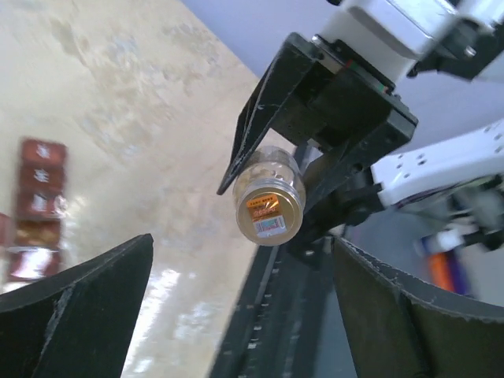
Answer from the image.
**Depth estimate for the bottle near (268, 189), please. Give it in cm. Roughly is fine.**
About 18 cm.

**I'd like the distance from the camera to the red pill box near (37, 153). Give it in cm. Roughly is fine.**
About 31 cm.

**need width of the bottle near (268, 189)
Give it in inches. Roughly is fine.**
About 2 in.

